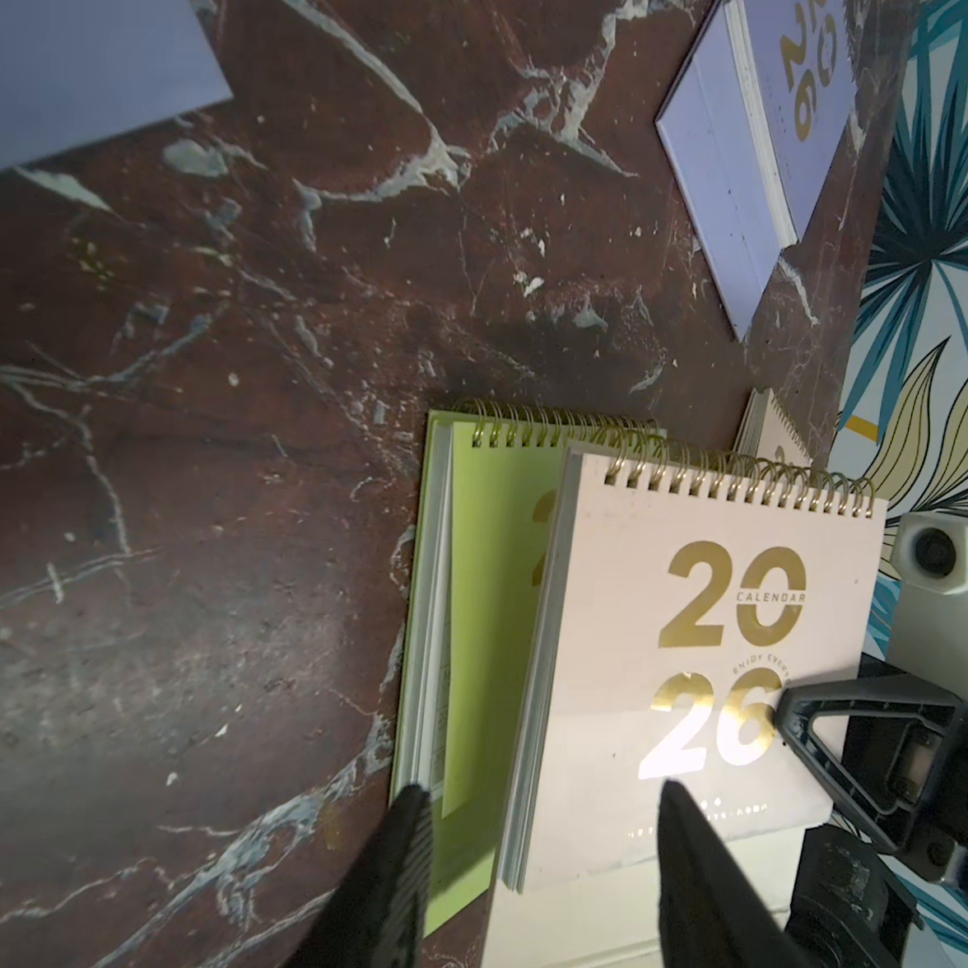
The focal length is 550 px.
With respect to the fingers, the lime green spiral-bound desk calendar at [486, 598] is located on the left.
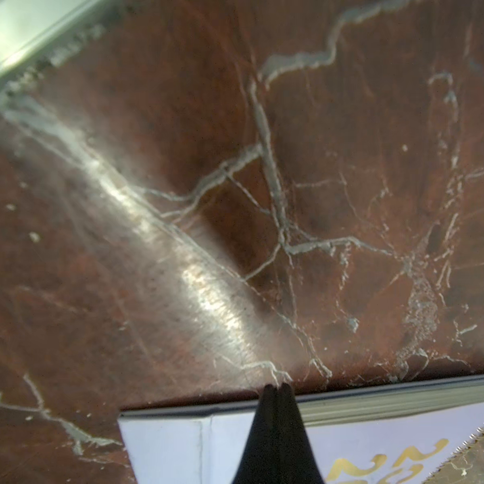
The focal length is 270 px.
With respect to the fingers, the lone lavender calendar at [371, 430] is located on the right.
